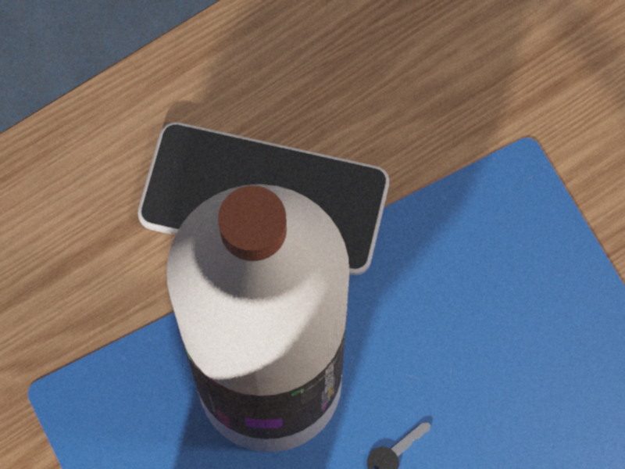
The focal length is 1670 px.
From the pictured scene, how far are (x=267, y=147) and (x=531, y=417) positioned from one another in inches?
9.34

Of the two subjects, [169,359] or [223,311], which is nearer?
[223,311]

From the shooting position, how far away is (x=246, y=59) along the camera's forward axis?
1097 mm

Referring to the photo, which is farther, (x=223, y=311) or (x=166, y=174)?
(x=166, y=174)

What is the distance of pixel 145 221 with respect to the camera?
1.052m

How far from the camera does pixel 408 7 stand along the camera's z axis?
110.8 centimetres

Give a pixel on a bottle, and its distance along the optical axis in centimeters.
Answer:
(262,313), 77.2 centimeters

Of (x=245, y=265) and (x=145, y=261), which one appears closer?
(x=245, y=265)

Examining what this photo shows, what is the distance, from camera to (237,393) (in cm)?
87.2

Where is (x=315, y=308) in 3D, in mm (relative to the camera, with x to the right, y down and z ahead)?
(1, 35, 786)

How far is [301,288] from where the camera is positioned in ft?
2.535

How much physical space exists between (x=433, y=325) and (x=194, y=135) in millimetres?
194

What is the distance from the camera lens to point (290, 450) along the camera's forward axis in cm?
101.5

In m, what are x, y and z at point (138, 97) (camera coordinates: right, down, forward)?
(-0.113, -0.089, 1.088)

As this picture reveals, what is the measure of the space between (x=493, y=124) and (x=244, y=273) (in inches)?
14.57

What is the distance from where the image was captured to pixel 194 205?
105.5cm

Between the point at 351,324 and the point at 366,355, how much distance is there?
0.021m

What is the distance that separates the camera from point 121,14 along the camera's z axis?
2.028 meters
